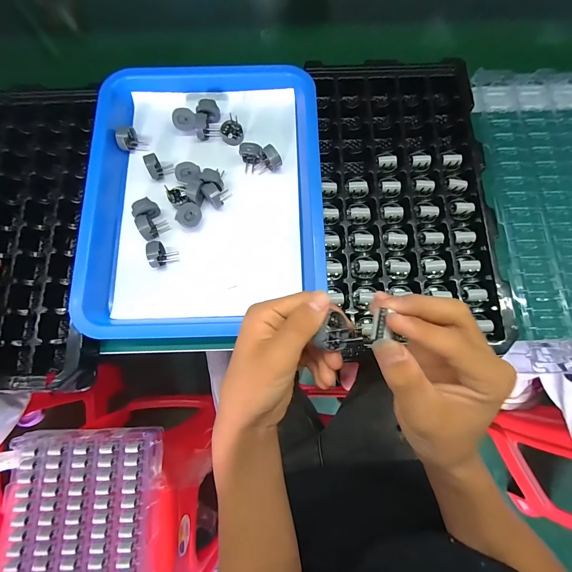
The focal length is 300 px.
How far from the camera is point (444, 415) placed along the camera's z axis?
0.181 metres

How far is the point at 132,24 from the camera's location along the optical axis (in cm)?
122.1

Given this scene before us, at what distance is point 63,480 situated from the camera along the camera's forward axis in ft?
1.588

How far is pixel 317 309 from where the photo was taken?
0.202 metres

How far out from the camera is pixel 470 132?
0.351 m

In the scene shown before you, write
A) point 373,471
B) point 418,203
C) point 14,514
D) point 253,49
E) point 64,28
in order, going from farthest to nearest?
1. point 253,49
2. point 64,28
3. point 14,514
4. point 373,471
5. point 418,203

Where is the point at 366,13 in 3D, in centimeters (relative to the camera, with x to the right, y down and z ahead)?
(30.3, -102.3, 112.7)

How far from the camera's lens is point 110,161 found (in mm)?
359

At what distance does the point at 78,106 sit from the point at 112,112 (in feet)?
0.142

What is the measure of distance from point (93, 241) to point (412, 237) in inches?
13.87

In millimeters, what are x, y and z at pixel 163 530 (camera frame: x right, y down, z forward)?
(-200, 401, 492)

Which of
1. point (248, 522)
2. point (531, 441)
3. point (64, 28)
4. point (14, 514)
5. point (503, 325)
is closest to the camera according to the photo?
point (248, 522)

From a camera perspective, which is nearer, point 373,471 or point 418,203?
point 418,203

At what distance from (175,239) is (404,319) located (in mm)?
278

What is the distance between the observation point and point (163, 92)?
39.2 centimetres

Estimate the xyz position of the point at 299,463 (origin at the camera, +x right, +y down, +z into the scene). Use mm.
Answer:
(18, 239, 404)

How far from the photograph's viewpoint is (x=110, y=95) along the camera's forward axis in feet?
1.215

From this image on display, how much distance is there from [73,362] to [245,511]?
0.694ft

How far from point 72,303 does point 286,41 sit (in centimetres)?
148.3

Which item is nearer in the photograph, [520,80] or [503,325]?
[503,325]

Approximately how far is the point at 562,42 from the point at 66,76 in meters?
1.814

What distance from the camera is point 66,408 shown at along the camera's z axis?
2.752ft

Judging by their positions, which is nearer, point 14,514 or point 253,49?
point 14,514
